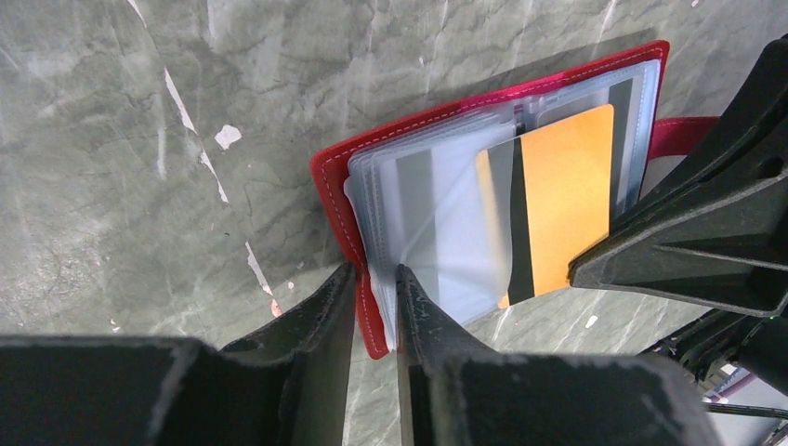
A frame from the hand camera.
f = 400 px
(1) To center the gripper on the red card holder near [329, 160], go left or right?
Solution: left
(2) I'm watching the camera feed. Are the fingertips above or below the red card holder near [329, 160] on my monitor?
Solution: below
